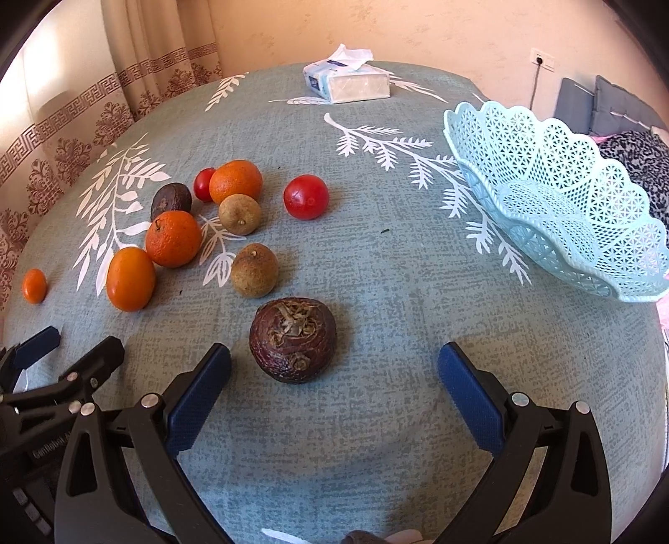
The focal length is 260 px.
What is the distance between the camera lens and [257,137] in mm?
246

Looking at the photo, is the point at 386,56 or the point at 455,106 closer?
the point at 455,106

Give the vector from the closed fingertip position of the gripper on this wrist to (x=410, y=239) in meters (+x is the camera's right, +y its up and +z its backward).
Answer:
(0.046, 0.058, -0.018)

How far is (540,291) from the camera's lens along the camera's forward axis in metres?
0.119

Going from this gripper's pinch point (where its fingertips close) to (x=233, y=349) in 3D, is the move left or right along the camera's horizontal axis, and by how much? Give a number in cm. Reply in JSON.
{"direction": "left", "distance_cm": 4.8}

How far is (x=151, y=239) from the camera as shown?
0.422 feet

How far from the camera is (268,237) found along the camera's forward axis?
0.158m

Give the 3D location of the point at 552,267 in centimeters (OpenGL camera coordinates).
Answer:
(11.1, 0.4, -9.4)

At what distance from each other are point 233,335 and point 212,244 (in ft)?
0.232

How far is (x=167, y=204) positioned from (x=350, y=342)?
16.1 centimetres

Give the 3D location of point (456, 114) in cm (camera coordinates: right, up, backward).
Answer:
(9.6, 12.3, -15.2)

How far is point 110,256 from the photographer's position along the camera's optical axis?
0.162 meters

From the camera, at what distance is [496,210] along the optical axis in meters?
0.103

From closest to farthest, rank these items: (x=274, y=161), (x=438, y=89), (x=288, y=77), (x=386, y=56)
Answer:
(x=274, y=161)
(x=438, y=89)
(x=288, y=77)
(x=386, y=56)

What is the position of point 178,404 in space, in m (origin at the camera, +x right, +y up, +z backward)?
(-0.048, -0.041, -0.063)

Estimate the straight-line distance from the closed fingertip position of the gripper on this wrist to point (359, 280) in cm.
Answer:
3.7

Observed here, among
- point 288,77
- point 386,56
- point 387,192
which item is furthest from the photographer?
point 386,56

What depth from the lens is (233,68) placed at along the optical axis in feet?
2.609

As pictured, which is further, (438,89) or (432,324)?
(438,89)

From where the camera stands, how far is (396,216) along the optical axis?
0.159m

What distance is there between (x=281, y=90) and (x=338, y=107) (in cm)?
16.0

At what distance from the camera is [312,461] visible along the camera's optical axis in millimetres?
82

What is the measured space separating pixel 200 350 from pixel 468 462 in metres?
0.136

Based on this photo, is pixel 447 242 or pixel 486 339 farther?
pixel 447 242

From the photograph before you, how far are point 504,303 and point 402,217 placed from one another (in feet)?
0.271

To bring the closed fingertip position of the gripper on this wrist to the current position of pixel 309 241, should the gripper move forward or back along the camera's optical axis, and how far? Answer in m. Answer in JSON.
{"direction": "forward", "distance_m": 0.024}

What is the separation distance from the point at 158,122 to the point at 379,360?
57.0cm
